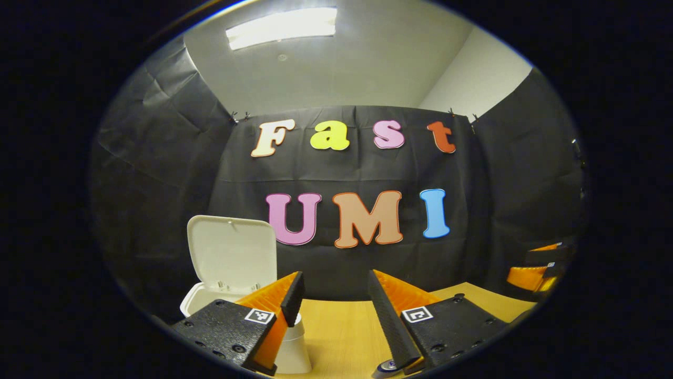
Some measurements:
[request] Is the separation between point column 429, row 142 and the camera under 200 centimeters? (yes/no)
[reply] yes
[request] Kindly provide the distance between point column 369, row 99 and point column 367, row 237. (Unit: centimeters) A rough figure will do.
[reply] 207
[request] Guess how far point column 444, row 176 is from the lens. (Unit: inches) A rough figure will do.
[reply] 29
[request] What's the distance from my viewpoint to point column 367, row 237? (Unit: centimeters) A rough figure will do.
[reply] 74
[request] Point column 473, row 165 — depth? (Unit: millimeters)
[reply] 708
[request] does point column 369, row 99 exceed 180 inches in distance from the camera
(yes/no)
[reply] no
